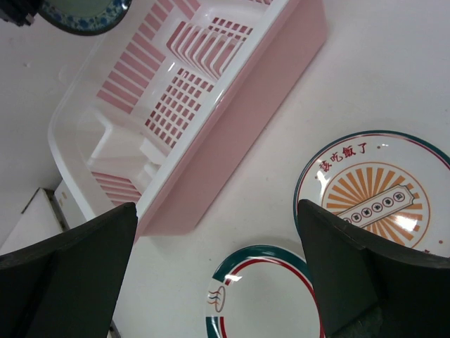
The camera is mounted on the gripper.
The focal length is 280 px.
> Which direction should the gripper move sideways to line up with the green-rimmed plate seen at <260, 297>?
right
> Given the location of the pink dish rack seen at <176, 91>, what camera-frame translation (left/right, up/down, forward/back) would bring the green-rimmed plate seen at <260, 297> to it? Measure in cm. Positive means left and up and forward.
[14.2, 31.8, 18.0]
